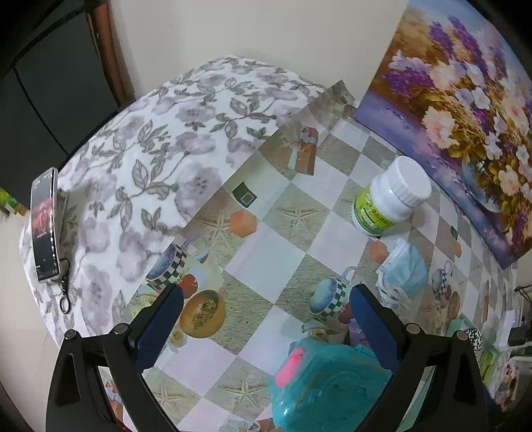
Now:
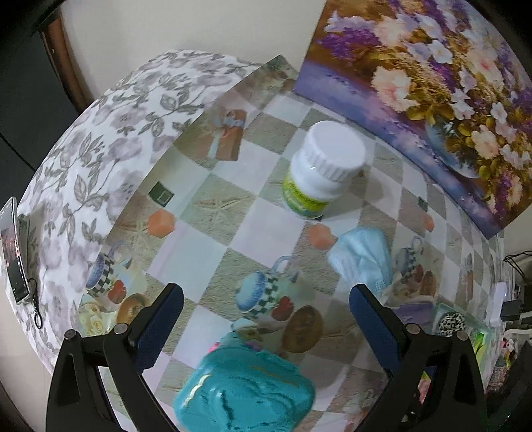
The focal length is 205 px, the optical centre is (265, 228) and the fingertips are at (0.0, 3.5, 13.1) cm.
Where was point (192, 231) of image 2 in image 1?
[273, 234]
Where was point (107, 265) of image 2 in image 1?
[178, 257]
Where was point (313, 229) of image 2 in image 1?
[374, 245]
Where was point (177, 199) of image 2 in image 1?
[259, 203]
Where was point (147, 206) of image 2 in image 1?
[229, 204]
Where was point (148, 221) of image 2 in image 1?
[229, 219]
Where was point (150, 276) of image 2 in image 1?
[227, 274]
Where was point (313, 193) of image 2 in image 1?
[388, 214]
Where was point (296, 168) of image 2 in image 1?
[377, 191]
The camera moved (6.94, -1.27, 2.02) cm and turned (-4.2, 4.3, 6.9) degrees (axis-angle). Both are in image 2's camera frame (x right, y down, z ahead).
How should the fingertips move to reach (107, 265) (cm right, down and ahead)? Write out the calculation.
In image 1: (178, 257)
Lens distortion: too large to triangulate
Depth ≈ 16.9 cm
Right of the camera ≈ -16.9 cm
Down from the camera ≈ 3.9 cm
From the fingertips = (right, down, depth) - fingertips = (-16.9, 3.9, 16.9) - (0.0, 3.5, 13.1) = (-16.9, 0.4, 3.8) cm
Is that point where the fingertips would close? no
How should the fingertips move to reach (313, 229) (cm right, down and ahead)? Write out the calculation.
In image 1: (374, 245)
Lens distortion: too large to triangulate
Depth ≈ 22.9 cm
Right of the camera = (x - centre x) · depth / focal length = (313 - 265) · 22.9 / 205 = 5.4 cm
Down from the camera = (y - centre y) · depth / focal length = (229 - 228) · 22.9 / 205 = 0.1 cm
From the fingertips = (right, down, depth) - fingertips = (5.4, 0.1, 22.9) - (0.0, 3.5, 13.1) = (5.4, -3.4, 9.8) cm
Is that point where the fingertips would close? no
